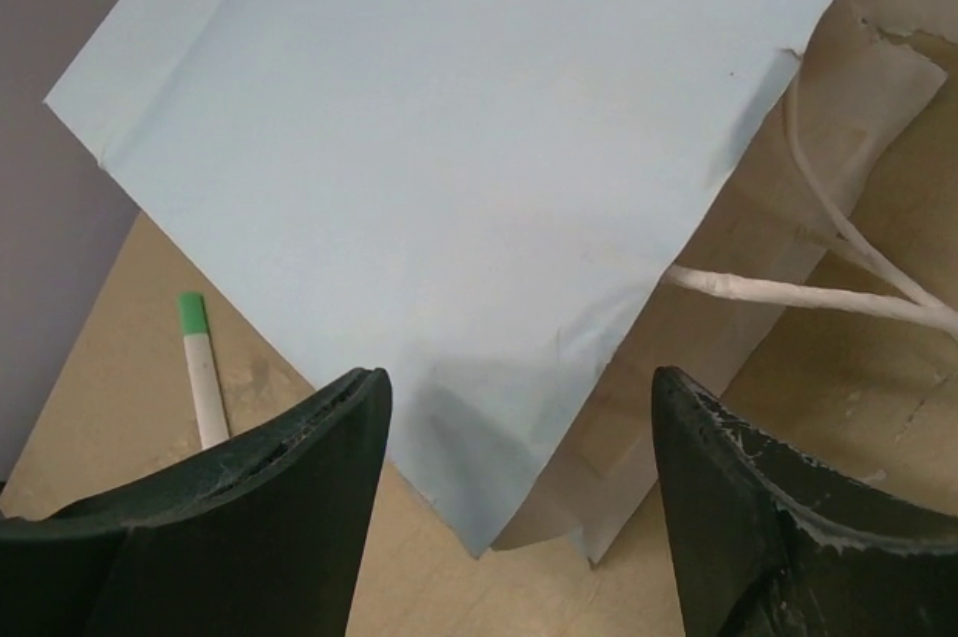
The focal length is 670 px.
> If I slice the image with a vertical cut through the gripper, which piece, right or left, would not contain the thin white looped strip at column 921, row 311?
left
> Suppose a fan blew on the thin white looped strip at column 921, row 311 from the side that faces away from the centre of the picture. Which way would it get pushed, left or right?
left
